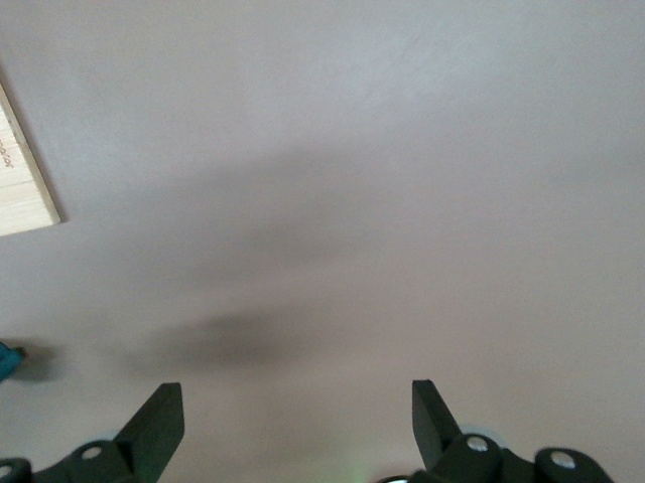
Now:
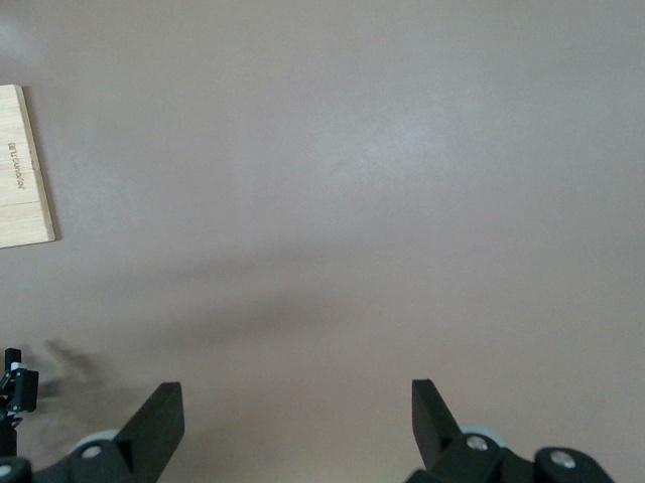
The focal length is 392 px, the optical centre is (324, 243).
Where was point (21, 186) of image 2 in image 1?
[9, 164]
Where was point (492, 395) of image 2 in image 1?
[561, 359]
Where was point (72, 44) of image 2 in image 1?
out of view
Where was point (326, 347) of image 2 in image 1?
[374, 318]
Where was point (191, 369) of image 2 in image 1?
[230, 348]
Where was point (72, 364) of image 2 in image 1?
[105, 349]
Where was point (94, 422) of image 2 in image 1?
[137, 401]
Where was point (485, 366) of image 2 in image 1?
[555, 330]
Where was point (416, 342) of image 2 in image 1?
[477, 308]
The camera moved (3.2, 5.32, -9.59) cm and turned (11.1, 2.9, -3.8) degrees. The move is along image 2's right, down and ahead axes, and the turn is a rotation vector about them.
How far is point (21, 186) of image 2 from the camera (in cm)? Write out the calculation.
Match in image 1: (9, 164)
Lens distortion: small
With the camera's turn undone = (9, 164) rotated by (-11.1, -2.9, 3.8) degrees = (-13, 218)
Shift in x = -13 - 21 = -34 px
Pixels from centre = -13 - 324 = -337 px
Depth = (focal length * move right - pixels from centre * move ahead) / shift = (392 * 3.2 - (-337) * (-9.59)) / (-34) = (1254.4 - 3231.83) / (-34) = -1977.43 / (-34) = 58.2 cm
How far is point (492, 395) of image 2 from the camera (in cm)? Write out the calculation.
Match in image 1: (561, 359)
Lens distortion: small
With the camera's turn undone = (561, 359) rotated by (-11.1, -2.9, 3.8) degrees = (542, 459)
Shift in y = 459 - 395 = 64 px
Pixels from centre = 459 - 243 = 216 px
Depth = (focal length * move down - pixels from centre * move ahead) / shift = (392 * 5.32 - 216 * (-9.59)) / 64 = (2085.44 - (-2071.44)) / 64 = 4156.88 / 64 = 65.0 cm
